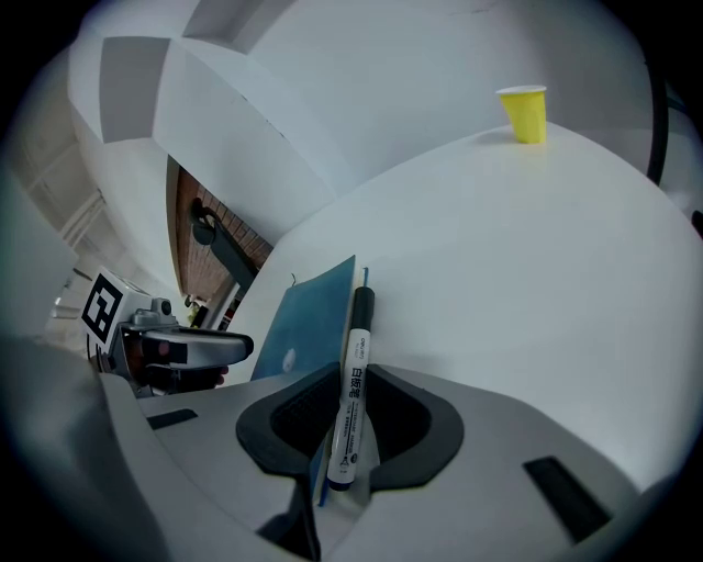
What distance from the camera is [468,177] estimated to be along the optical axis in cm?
16.1

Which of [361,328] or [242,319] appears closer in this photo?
[361,328]

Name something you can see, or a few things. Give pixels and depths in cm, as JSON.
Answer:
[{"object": "white marker", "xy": [352, 401], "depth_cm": 10.2}]

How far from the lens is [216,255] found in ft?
2.475

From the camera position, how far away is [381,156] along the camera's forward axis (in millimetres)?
306

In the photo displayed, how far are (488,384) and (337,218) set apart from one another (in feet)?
1.084

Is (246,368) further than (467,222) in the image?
Yes

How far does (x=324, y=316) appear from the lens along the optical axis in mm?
154

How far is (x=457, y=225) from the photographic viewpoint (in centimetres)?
13.6

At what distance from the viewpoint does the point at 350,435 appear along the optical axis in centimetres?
9.2

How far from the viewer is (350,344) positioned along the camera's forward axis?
12.3 cm

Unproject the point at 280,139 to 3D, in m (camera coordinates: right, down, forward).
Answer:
(-0.171, -0.340, 0.302)

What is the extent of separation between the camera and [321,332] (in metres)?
0.147

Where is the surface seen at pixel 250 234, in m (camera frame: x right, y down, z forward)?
(-0.613, -0.300, 0.889)

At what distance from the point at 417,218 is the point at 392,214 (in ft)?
0.153

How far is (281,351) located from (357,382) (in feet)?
0.334

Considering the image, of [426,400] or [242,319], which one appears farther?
[242,319]

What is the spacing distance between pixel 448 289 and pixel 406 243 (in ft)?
0.236
